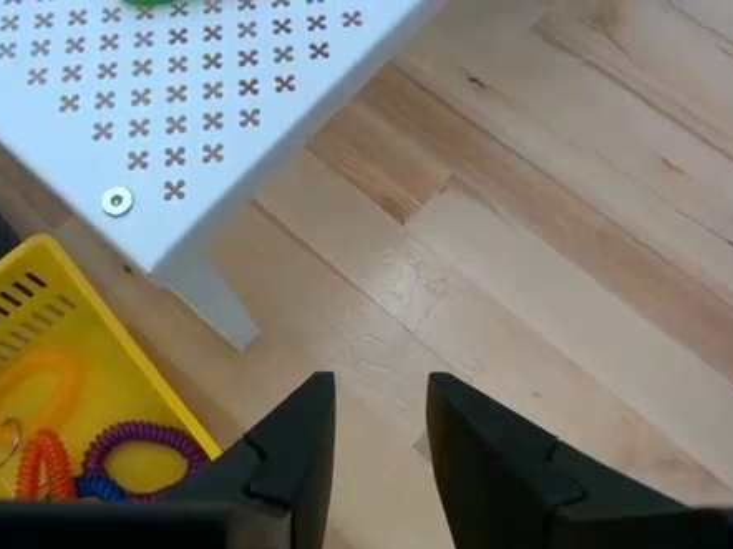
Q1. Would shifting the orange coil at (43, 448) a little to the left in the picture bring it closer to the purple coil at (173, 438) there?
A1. no

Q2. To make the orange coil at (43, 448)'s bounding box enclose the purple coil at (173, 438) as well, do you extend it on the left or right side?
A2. right

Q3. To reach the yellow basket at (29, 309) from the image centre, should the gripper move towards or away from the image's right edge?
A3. away from

